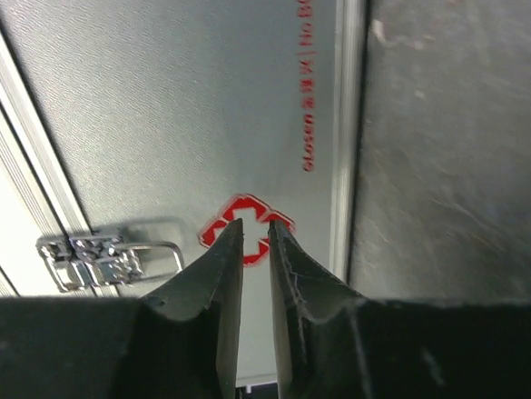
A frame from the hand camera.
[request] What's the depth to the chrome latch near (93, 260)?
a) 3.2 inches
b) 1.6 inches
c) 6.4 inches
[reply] c)
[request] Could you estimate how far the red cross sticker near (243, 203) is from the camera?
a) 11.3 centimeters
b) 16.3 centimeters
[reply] b)
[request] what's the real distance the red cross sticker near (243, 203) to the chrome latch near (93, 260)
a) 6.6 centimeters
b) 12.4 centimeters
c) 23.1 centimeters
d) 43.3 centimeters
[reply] a)
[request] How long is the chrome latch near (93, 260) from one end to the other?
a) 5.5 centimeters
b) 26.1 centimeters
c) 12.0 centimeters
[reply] a)
